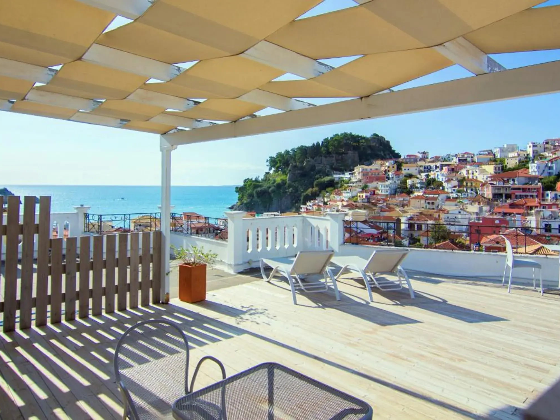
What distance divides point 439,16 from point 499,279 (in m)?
6.09

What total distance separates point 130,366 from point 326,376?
5.57ft

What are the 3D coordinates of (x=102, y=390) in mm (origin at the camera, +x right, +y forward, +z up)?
(-1341, 2963, -1360)

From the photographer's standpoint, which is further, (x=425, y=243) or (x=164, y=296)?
(x=425, y=243)

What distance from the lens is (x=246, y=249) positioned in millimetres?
7747

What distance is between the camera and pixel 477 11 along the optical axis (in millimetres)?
2119

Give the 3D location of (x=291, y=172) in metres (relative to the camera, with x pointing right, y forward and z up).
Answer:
(1.09, 40.45, 3.76)

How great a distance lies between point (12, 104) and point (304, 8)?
347 cm

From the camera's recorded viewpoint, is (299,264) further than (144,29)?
Yes

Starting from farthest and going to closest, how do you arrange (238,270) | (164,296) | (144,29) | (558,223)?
(558,223) > (238,270) > (164,296) > (144,29)

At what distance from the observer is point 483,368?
3.47 metres

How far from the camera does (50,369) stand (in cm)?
329

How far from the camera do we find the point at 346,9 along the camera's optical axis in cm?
213

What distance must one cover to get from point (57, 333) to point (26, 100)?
240 centimetres

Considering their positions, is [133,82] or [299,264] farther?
[299,264]

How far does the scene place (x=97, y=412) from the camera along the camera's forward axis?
8.73 ft

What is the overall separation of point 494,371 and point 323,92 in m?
2.82

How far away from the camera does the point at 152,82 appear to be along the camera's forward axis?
350cm

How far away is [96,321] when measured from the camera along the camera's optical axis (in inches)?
179

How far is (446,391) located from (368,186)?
26.5 metres

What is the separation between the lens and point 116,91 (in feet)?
11.5

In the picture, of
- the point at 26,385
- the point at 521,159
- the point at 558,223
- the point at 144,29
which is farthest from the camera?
the point at 521,159

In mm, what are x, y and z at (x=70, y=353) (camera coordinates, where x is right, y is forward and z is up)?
(-1934, 3618, -1326)
